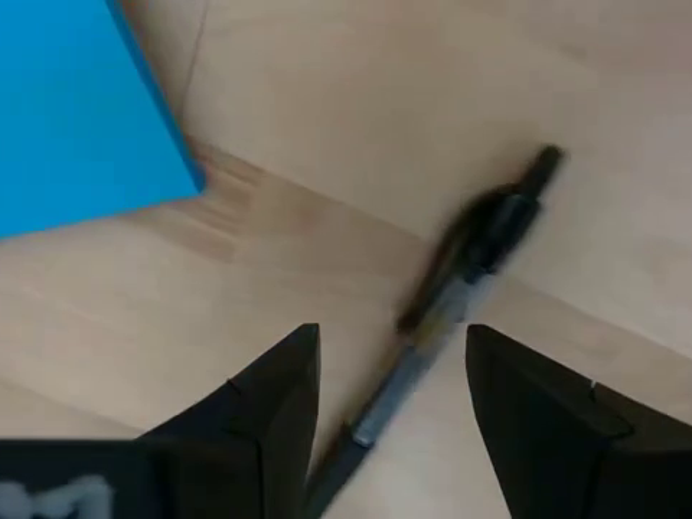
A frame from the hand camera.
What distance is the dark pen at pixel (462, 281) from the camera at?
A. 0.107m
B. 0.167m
A
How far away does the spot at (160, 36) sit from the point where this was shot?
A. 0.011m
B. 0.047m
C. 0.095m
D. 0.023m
C
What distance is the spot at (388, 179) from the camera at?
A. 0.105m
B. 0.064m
A
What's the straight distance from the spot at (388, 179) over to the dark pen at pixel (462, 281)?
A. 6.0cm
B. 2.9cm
B
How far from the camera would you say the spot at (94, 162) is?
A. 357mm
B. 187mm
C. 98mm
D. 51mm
C
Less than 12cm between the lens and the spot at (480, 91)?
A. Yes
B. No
A
